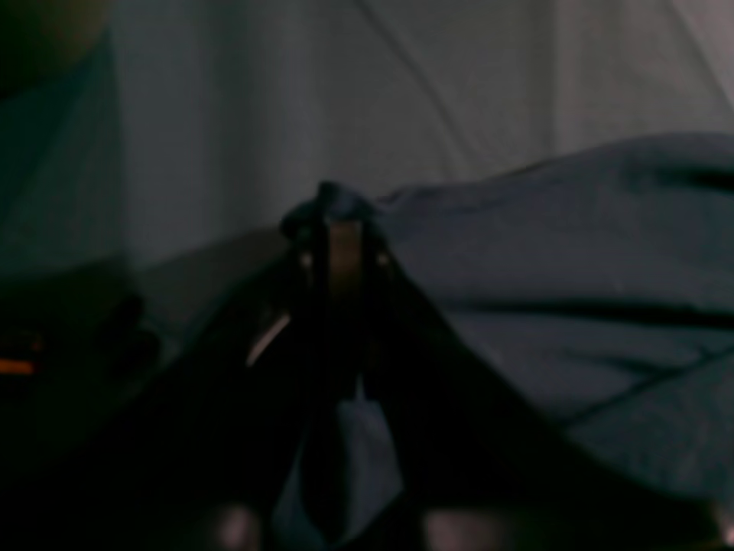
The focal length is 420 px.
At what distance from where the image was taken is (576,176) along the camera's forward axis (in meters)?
0.203

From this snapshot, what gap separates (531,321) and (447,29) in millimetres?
129

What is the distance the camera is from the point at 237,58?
0.139 m

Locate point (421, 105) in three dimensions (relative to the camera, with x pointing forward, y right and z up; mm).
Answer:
(172, 22, 69)

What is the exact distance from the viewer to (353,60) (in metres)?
0.158

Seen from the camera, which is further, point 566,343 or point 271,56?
point 566,343

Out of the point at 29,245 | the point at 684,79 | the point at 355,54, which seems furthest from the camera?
the point at 684,79

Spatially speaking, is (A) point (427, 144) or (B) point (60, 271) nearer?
(B) point (60, 271)

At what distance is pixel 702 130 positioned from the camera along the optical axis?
0.252 m

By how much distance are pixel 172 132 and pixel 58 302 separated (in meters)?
0.064

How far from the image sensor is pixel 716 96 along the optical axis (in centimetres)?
25.8

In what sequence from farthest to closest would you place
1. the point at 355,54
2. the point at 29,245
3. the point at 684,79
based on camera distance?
the point at 684,79 > the point at 355,54 > the point at 29,245

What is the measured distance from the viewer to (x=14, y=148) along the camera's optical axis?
11.3 cm

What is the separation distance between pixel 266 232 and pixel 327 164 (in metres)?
0.035

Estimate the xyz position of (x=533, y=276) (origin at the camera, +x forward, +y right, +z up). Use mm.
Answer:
(183, 70, -1)

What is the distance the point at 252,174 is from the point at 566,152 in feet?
0.496

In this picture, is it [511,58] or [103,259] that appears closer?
[103,259]

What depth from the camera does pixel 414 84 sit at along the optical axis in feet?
0.557

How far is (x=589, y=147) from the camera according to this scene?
0.213 metres

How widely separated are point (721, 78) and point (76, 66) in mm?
334

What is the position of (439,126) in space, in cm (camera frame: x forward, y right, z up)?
(17.6, 3.0, 6.2)

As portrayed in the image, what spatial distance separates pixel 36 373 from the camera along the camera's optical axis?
11.6 cm
